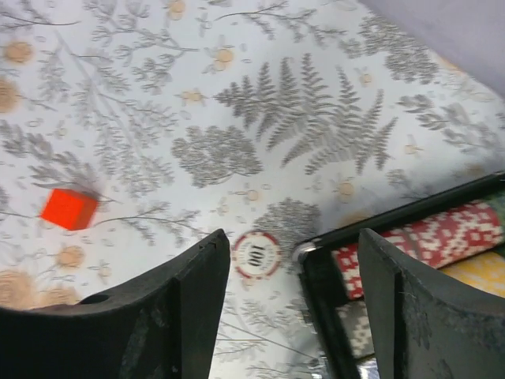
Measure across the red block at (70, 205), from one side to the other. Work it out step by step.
Physical size ~ 2.8 cm
Edges: (61, 227), (76, 192)
Apparent size = sqrt((76 - 61)**2 + (227 - 192)**2) = 38 px
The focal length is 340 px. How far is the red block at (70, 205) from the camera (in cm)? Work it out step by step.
Depth = focal length * physical size / apparent size = 340 * 2.8 / 38 = 25.1 cm
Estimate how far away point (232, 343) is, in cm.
28.4
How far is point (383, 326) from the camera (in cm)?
10.4
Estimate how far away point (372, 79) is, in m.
0.302
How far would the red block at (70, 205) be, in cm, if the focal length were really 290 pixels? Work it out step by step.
Depth = focal length * physical size / apparent size = 290 * 2.8 / 38 = 21.4 cm
